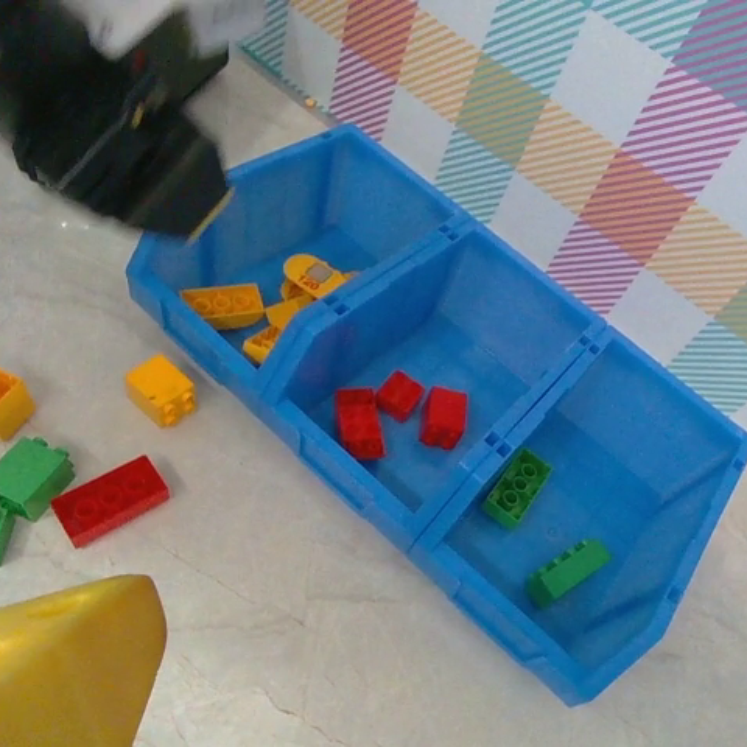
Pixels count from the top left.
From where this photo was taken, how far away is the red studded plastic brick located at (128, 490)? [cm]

Approximately 41.0 centimetres.

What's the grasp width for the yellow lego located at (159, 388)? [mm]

It measures about 50 millimetres.

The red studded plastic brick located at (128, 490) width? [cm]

The red studded plastic brick located at (128, 490): about 3.6 centimetres.

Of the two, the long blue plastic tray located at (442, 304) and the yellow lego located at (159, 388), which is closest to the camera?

The yellow lego sits closer.

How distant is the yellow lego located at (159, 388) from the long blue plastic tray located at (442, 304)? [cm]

Roughly 26.8 centimetres in a straight line.

